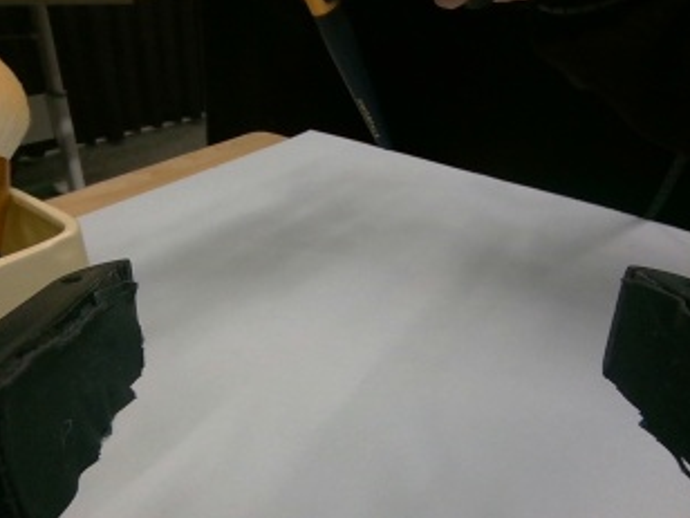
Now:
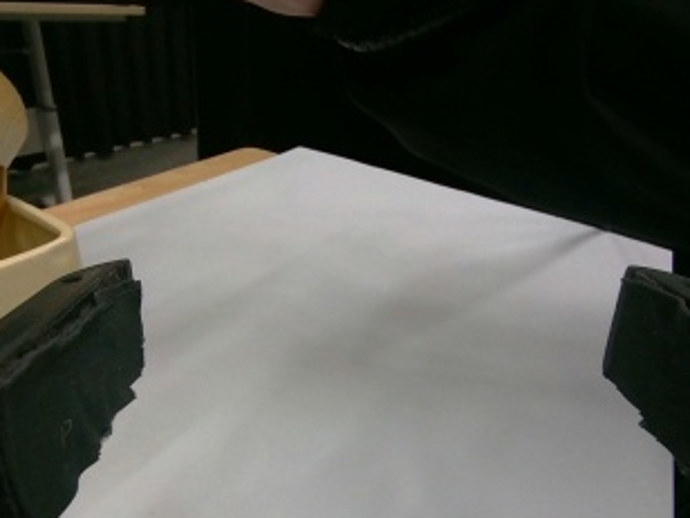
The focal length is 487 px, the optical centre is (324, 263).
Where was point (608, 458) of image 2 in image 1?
[634, 454]
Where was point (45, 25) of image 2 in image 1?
[53, 9]
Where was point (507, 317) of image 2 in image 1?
[527, 305]
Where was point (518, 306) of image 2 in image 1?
[538, 293]
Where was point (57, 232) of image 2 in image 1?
[61, 225]
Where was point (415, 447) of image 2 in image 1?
[433, 442]
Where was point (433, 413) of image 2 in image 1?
[451, 407]
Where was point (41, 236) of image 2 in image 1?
[46, 230]
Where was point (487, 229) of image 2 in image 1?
[505, 214]
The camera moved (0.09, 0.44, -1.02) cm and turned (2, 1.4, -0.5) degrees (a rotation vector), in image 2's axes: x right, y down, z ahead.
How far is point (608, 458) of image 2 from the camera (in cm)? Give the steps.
Same point in image 1: (634, 454)
Lens distortion: small
Without the rotation = (634, 454) rotated by (-2, -1.4, 0.5) degrees = (620, 473)
Parallax in y = 473 - 458 = 15 px
Pixels from centre = 473 - 263 = 210 px
Depth = (focal length * move down - pixels from centre * move ahead) / parallax = (487 * 0.44 - 210 * (-1.02)) / 15 = (214.28 - (-214.2)) / 15 = 428.48 / 15 = 28.6 cm
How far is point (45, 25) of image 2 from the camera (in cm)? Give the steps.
Same point in image 1: (53, 9)
Lens distortion: small
Without the rotation = (53, 9) rotated by (-2, -1.4, 0.5) degrees = (44, 25)
Parallax in x = 44 - 45 = -1 px, too small to triangulate
Estimated depth: about 190.2 cm
